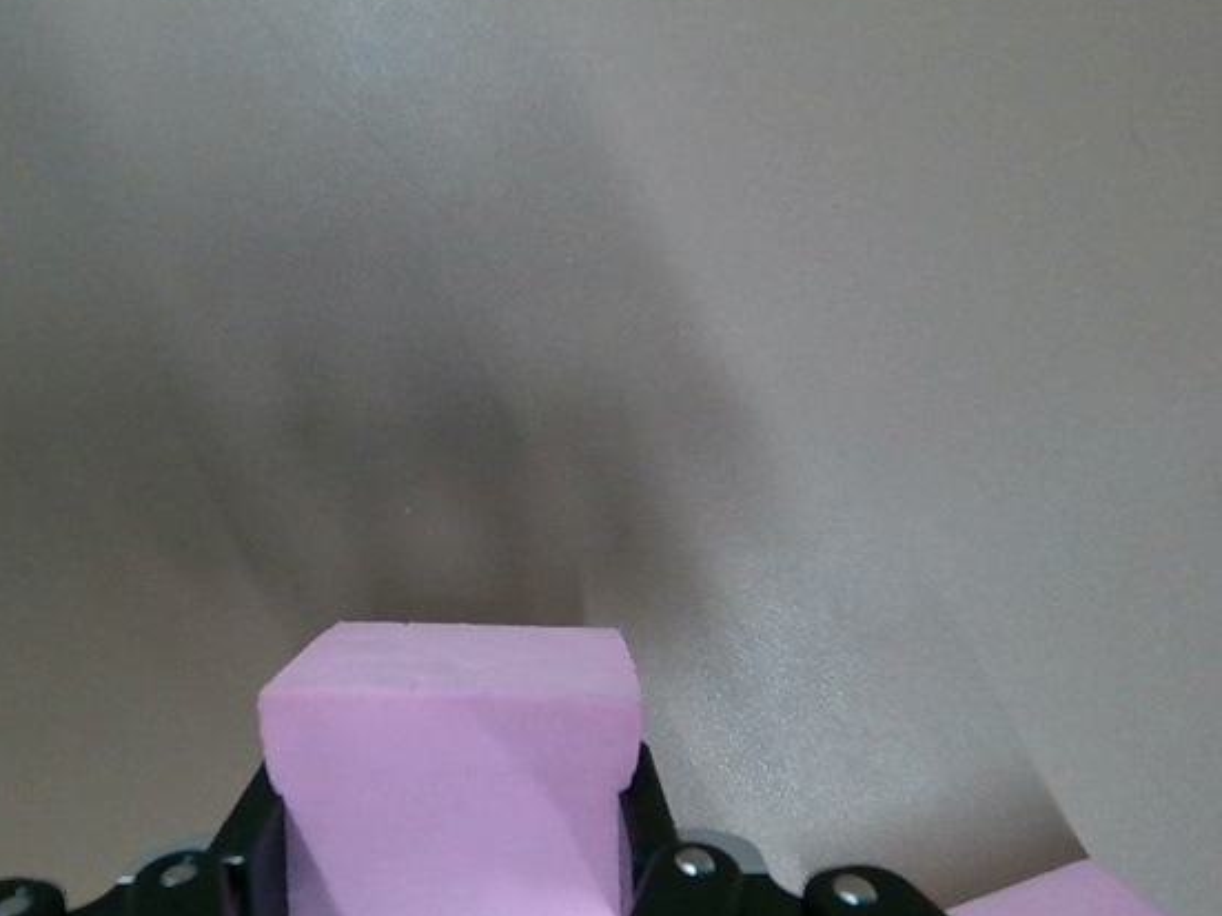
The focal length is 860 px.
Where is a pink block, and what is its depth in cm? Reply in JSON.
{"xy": [451, 764], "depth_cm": 13.5}
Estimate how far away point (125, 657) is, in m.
0.241
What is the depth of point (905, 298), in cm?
22.0
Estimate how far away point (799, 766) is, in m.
0.220
